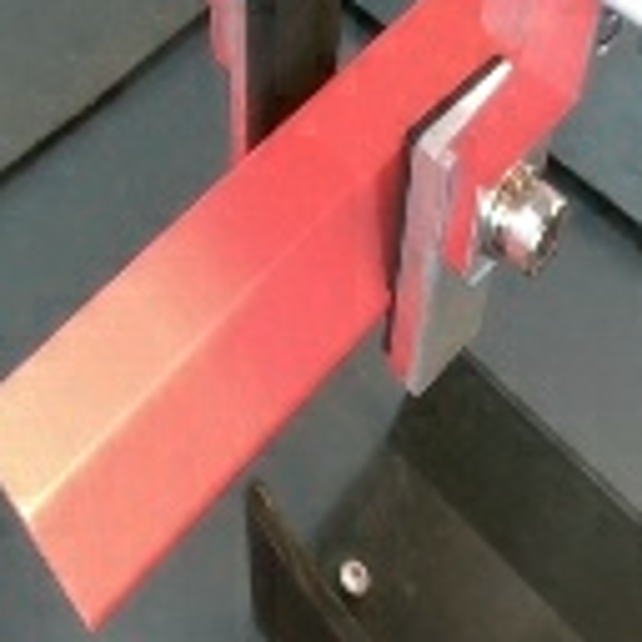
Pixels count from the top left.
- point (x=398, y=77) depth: 5.7 inches
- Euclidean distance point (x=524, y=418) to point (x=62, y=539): 8.3 inches
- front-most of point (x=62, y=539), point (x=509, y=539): Point (x=62, y=539)
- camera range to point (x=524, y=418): 11.4 inches
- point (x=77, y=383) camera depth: 4.5 inches
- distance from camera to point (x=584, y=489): 11.0 inches
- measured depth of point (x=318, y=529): 11.7 inches
